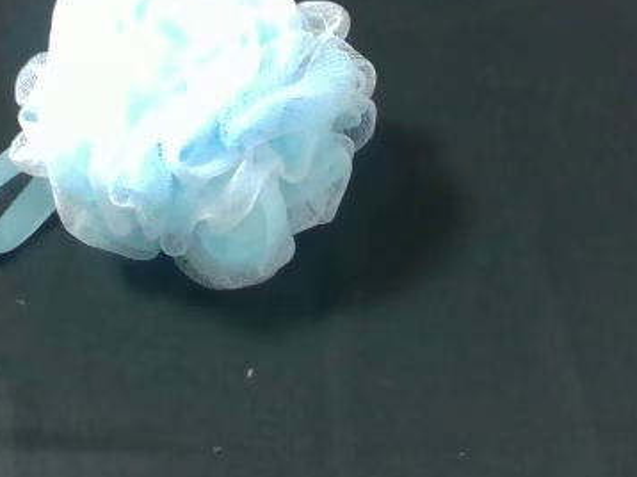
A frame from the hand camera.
Find the distance between pixel <127, 226> and the camera.
Answer: approx. 44.8 cm
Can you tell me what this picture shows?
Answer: A pale blue and white mesh bath puff, brightly lit from above, sits on a dark surface with a few small light specks on it.
Does the pouf @ <196, 118> sit beyond the 26 cm mark from the camera?
Answer: yep
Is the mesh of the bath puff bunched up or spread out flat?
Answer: Bunched up
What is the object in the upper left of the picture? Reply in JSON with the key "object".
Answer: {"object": "mesh bath sponge"}
How long would a straight line from the pouf @ <196, 118> to pixel <127, 226> be?
Answer: approx. 5.7 cm
